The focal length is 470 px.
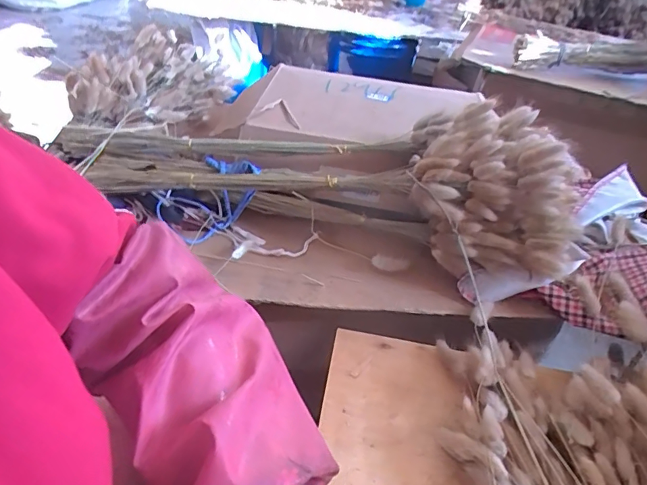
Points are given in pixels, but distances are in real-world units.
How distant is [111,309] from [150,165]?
0.359 m

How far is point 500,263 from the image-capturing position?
507mm

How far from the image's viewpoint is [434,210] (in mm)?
499

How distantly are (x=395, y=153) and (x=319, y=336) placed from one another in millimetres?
239

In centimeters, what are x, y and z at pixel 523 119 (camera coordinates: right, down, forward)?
(22.8, -14.1, 53.3)

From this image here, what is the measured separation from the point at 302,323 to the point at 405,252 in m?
0.147

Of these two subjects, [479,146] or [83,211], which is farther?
[479,146]

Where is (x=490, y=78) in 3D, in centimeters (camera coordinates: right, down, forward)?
(44.5, -43.6, 124.5)

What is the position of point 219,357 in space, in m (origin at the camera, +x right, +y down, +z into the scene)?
(-0.065, 0.072, 0.292)

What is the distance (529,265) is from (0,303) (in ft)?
1.519

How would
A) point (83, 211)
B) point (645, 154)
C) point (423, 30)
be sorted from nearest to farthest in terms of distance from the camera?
point (83, 211) → point (645, 154) → point (423, 30)

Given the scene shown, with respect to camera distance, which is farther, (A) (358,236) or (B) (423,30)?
(B) (423,30)

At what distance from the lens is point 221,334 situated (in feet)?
1.024

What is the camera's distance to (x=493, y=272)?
51.5 cm

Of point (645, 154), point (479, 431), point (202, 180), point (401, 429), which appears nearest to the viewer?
point (479, 431)

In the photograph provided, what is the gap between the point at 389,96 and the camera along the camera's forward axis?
28.66 inches

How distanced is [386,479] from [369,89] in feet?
1.848

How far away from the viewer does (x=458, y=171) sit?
19.36 inches

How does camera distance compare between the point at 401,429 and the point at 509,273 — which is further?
the point at 509,273

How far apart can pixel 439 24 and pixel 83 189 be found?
159.1 centimetres

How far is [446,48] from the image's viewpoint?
154.0cm

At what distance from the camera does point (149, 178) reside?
1.876ft

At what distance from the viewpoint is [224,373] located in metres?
0.284
